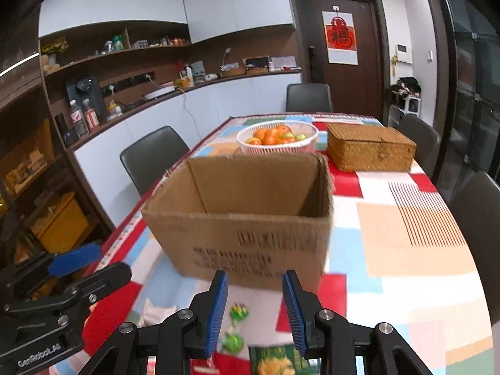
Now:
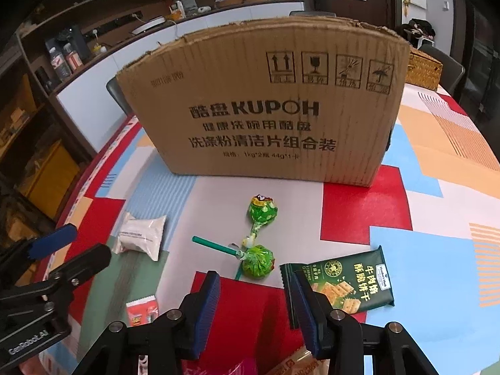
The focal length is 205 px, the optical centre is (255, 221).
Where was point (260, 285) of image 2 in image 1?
[234, 357]
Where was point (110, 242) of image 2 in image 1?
[133, 316]
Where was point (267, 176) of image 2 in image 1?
[245, 286]
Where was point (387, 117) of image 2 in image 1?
[316, 262]
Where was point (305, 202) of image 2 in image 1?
[268, 306]
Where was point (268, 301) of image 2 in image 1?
[238, 367]
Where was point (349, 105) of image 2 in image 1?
[289, 258]
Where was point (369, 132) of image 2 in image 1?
[306, 269]
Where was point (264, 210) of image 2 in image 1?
[240, 314]
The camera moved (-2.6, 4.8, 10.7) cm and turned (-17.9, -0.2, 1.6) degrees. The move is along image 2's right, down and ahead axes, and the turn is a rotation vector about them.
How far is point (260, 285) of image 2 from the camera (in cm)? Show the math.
In image 1: (234, 357)
Lens distortion: too large to triangulate
Depth ≈ 16.0 cm
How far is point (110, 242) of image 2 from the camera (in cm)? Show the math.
In image 1: (133, 316)
Lens distortion: too large to triangulate
Depth ≈ 21.2 cm
